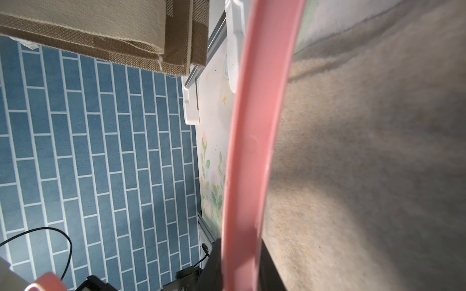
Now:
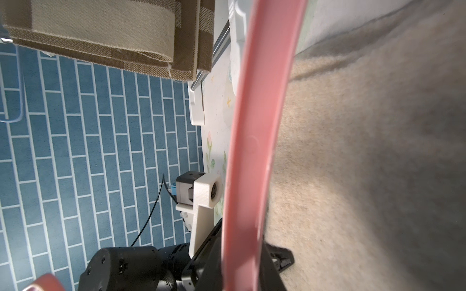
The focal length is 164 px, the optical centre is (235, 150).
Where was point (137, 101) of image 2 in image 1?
[127, 99]
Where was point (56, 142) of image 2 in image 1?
[40, 142]
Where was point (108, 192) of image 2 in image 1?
[97, 195]
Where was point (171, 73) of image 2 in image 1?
[162, 67]
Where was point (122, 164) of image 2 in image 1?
[112, 165]
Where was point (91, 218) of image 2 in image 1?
[78, 223]
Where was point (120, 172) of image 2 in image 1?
[110, 173]
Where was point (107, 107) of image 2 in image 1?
[95, 105]
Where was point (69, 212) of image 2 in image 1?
[53, 216]
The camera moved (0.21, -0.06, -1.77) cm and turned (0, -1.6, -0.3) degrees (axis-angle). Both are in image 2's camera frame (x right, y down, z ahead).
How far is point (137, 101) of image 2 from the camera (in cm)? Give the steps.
Match in image 1: (127, 99)
Lens distortion: small
Without the rotation = (127, 99) rotated by (0, 1.6, 0.3) degrees = (134, 99)
Parallax in x = 134 - 137 = -3 px, too small to triangulate
Estimated depth ≈ 59.9 cm
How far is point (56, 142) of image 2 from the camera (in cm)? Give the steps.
Match in image 1: (40, 142)
Lens distortion: small
Without the rotation = (40, 142) rotated by (0, 1.6, 0.3) degrees = (51, 141)
Parallax in x = 51 - 56 = -5 px, too small to triangulate
Estimated depth ≈ 50.8 cm
